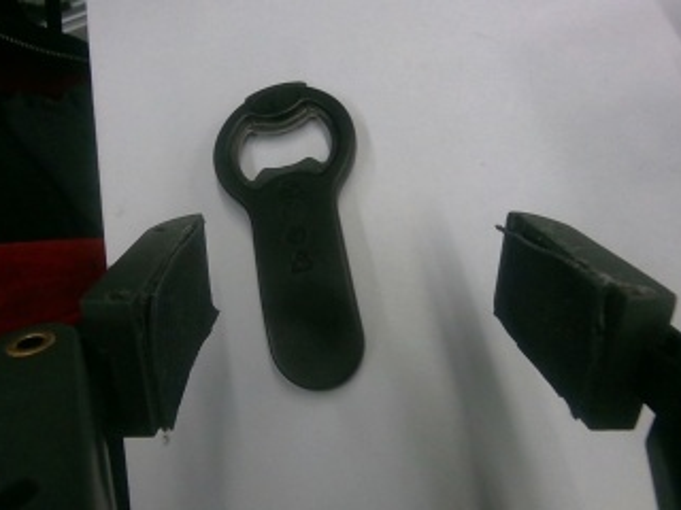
[request] How far is it from pixel (271, 73) over to pixel (360, 351)? Measure in mm. Just the number.
[reply] 103
[request] How far is it from pixel (56, 258) over to pixel (479, 392)? Measure in mm. Just the number.
[reply] 156
[request] How far is it from pixel (596, 181) over to pixel (477, 311)? Measure in mm. Just the number.
[reply] 51
[request] Say the depth of pixel (360, 351). Measure in mm. Just the number.
[reply] 121
